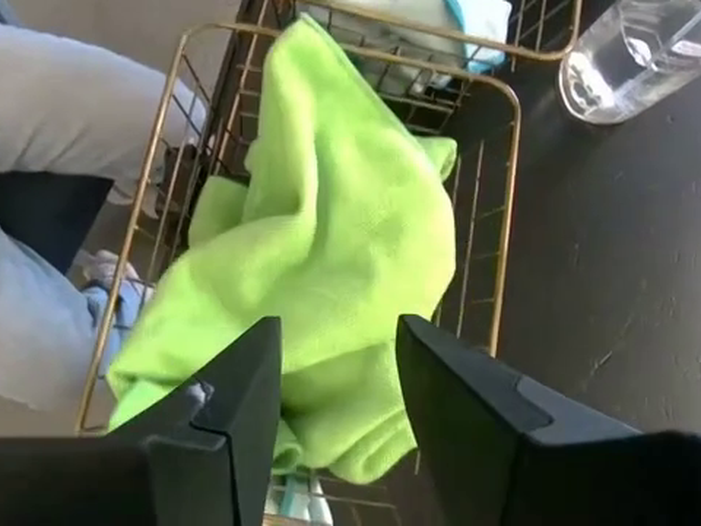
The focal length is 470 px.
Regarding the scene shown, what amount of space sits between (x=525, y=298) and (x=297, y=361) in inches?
9.43

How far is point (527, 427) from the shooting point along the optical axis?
63 mm

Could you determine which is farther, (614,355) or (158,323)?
(614,355)

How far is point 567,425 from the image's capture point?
0.208 feet

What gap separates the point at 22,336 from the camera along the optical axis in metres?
0.569

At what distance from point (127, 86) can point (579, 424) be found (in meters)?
0.726

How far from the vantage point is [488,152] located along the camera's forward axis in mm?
439

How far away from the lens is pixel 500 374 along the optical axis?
0.078 meters

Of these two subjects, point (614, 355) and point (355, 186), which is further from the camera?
point (614, 355)

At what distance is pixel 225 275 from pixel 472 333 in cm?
22.3

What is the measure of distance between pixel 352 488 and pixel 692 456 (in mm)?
367

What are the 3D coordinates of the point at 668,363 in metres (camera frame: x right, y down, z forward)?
(0.270, 0.085, 0.430)

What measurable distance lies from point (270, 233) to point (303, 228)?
19mm

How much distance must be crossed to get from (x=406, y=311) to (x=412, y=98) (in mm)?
241

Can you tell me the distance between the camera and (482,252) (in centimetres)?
42.0

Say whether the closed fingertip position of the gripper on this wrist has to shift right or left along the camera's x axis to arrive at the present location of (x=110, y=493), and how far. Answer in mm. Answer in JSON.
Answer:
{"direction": "left", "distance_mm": 17}

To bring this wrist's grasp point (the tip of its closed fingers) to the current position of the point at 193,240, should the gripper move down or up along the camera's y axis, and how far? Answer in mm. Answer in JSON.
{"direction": "up", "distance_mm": 34}

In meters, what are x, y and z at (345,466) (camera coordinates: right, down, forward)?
(-0.004, 0.123, 0.289)

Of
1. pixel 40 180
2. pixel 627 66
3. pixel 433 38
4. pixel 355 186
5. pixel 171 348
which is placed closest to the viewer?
pixel 171 348

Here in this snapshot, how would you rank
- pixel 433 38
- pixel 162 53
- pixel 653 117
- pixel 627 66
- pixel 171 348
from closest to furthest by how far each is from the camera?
pixel 171 348 < pixel 433 38 < pixel 627 66 < pixel 653 117 < pixel 162 53

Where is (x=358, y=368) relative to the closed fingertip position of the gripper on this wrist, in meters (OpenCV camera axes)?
(0.004, 0.044, 0.168)

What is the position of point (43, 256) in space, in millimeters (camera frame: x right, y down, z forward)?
(-467, -10, 677)

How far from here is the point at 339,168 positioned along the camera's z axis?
287mm

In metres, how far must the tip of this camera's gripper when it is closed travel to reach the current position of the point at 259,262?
0.178

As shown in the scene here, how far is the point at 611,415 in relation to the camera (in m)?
0.413

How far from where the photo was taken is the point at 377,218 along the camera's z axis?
27.5 centimetres

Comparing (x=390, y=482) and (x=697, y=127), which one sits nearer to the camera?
(x=390, y=482)
